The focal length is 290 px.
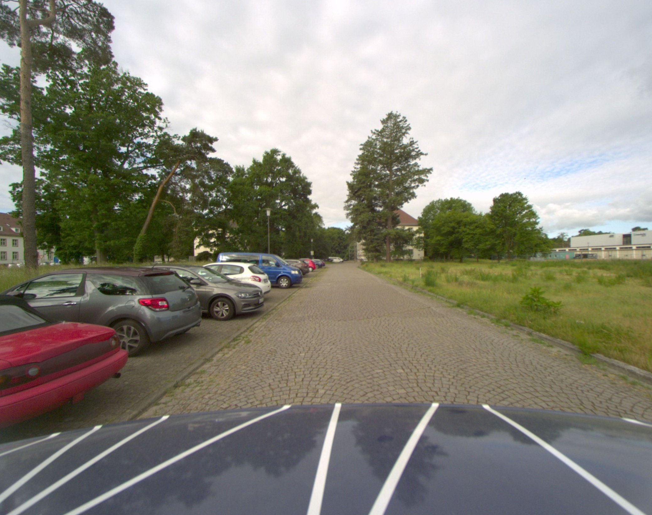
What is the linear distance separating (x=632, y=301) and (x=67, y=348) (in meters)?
14.6

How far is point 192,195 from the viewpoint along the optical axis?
129 feet

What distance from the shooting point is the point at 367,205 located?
56.1 m

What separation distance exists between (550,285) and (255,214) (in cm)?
5922

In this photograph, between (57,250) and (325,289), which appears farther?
(57,250)

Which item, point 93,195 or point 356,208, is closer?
point 93,195

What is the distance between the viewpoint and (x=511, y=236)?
145 ft

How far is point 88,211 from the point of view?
123 ft

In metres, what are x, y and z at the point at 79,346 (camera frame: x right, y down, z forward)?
(-2.66, 0.96, 3.24)

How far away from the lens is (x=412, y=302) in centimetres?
1086

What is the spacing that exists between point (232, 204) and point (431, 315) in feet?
170

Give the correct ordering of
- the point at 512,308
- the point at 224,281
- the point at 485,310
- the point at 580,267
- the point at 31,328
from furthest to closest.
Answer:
the point at 580,267 > the point at 224,281 > the point at 485,310 > the point at 512,308 > the point at 31,328

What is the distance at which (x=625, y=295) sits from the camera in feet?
34.3

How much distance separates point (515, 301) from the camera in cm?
890

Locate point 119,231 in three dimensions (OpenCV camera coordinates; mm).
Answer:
(-28701, -3607, 41616)

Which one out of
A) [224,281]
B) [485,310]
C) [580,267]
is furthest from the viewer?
[580,267]

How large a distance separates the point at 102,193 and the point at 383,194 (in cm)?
4098

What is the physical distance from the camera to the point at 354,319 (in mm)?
7860

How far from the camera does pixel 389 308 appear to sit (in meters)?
9.54

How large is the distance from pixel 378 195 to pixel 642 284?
42.2m

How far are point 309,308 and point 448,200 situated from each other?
75925 millimetres

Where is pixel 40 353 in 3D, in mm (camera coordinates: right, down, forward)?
(-2755, 934, 2909)

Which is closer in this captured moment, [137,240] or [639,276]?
[639,276]
